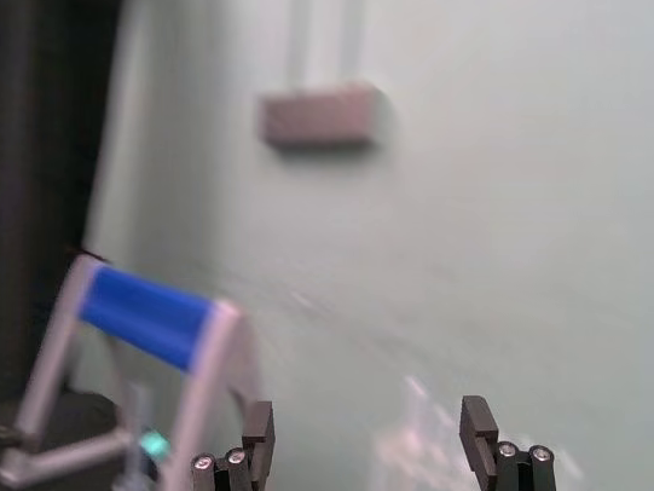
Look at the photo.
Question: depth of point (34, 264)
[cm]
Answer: 90.4 cm

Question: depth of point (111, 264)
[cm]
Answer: 139.1 cm

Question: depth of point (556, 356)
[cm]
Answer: 61.3 cm

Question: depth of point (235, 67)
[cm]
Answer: 104.3 cm

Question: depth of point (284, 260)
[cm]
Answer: 93.7 cm

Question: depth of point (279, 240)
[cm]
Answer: 94.8 cm

